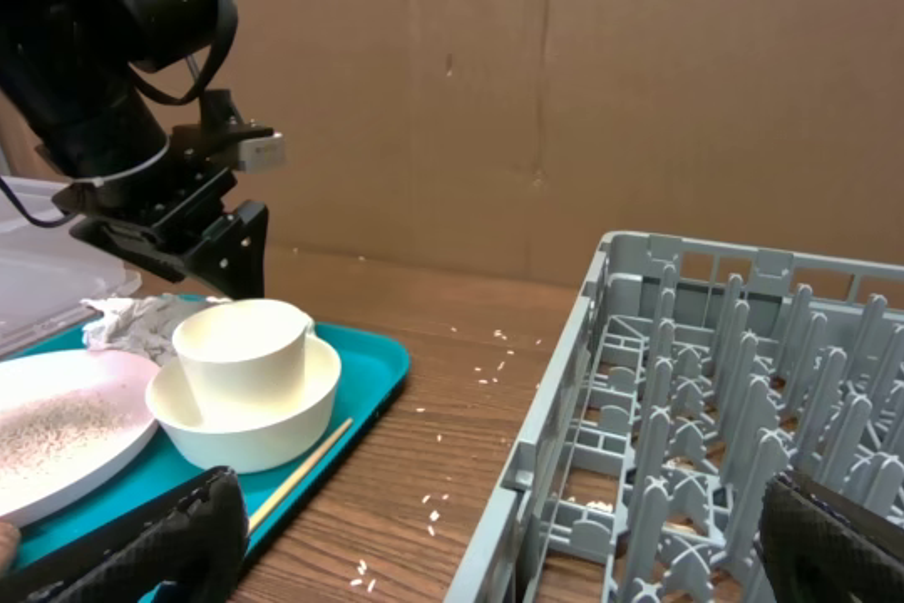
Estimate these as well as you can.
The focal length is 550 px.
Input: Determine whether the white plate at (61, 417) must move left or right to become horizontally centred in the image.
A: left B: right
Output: B: right
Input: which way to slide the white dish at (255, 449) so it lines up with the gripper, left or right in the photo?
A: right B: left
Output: A: right
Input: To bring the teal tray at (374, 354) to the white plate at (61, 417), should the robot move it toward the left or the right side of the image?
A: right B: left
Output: B: left
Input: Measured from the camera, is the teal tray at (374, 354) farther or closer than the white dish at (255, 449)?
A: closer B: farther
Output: B: farther
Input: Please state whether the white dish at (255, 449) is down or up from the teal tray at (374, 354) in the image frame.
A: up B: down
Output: B: down
